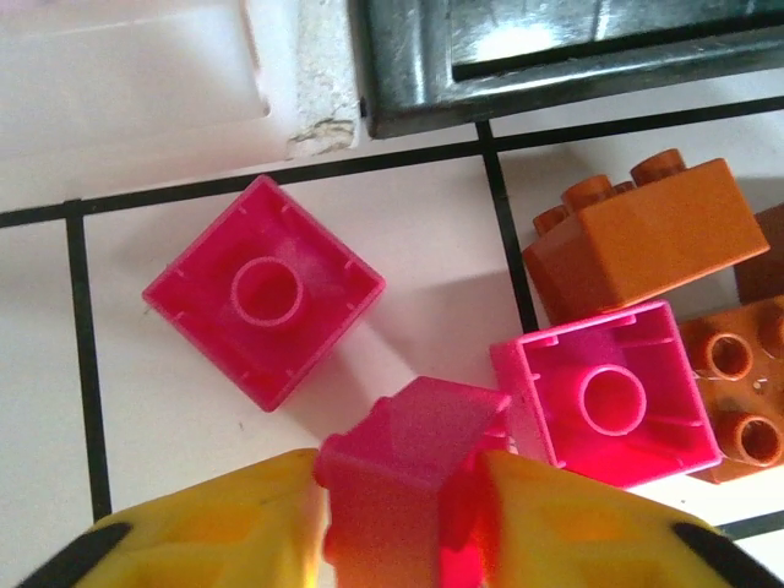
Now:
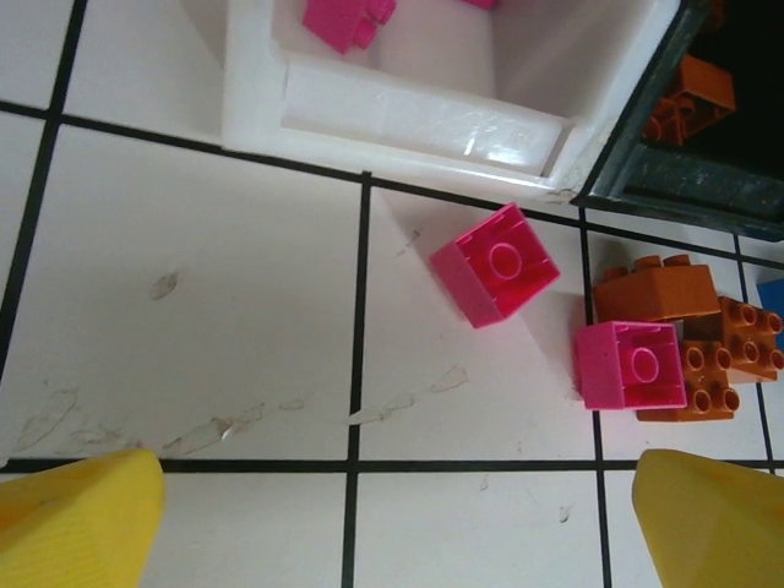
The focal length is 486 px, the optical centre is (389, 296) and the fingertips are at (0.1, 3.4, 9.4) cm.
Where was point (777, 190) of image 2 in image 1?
out of view
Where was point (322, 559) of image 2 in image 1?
out of view
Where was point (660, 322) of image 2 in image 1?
[626, 310]
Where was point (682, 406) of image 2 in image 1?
[715, 462]
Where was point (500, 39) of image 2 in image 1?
out of view
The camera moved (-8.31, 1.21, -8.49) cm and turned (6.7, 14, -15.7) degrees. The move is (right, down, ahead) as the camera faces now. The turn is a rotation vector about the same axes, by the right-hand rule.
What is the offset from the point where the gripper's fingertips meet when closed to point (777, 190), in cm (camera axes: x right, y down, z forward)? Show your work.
In image 1: out of view, so can't triangulate
Depth by eye ~ 19.6 cm
Right of the camera ~ 15.8 cm
Down from the camera ~ -4.3 cm
Offset = (right, down, depth) - fingertips = (15.8, -4.3, 19.6) - (0.1, 3.4, 9.4) = (15.7, -7.7, 10.2) cm
Between the fingers? no
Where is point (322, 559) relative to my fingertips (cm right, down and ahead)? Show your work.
In image 1: out of view, so can't triangulate
Depth by eye ~ 14.5 cm
Right of the camera = (x - centre x) * depth / focal length = (322 - 389) * 14.5 / 486 = -2.0 cm
Down from the camera = (y - centre y) * depth / focal length = (559 - 296) * 14.5 / 486 = 7.8 cm
Offset = (right, down, depth) - fingertips = (-2.0, 7.8, 14.5) - (0.1, 3.4, 9.4) = (-2.1, 4.4, 5.1) cm
Between the fingers? no
